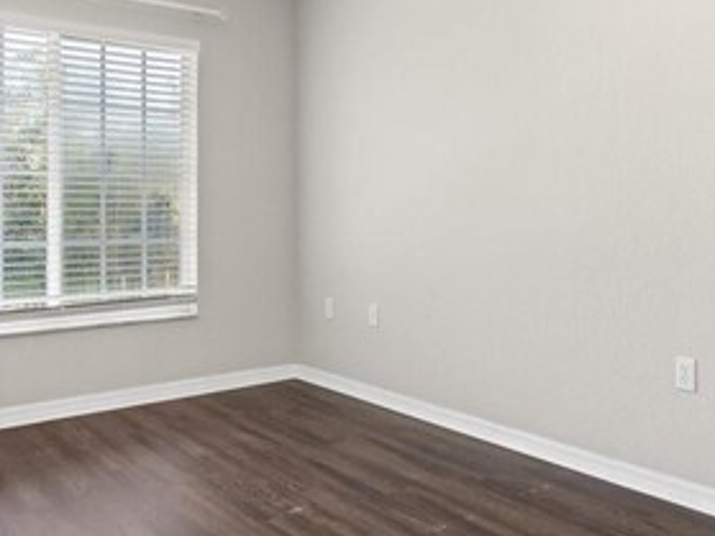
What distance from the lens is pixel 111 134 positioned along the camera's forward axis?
4130 millimetres

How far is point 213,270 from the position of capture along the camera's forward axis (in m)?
4.57

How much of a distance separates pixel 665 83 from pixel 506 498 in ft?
5.53

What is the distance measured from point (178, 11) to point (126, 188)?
1080 mm

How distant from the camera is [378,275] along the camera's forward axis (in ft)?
14.1

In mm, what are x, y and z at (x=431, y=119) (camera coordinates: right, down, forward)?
(382, -782, 3882)

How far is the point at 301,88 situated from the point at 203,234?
1.14m

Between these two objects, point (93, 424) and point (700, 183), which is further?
point (93, 424)

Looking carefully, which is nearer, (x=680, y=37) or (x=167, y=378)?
(x=680, y=37)

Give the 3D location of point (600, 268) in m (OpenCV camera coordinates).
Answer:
(0.99, -0.01, 3.13)

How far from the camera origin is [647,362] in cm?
300

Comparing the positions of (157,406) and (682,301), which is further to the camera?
(157,406)

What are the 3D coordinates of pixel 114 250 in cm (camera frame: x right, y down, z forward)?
(-137, -11, 420)

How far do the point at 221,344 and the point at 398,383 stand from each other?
1143mm

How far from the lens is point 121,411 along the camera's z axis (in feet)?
13.5

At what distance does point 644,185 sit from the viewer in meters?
2.95

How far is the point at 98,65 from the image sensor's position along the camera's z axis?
405cm

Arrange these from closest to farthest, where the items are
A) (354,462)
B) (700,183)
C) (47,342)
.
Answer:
(700,183) < (354,462) < (47,342)

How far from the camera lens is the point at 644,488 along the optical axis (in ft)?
9.92

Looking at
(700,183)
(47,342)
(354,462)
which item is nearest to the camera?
(700,183)

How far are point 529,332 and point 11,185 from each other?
265 centimetres

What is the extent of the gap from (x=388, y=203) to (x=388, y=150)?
0.30m

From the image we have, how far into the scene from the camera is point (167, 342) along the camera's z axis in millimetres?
4390
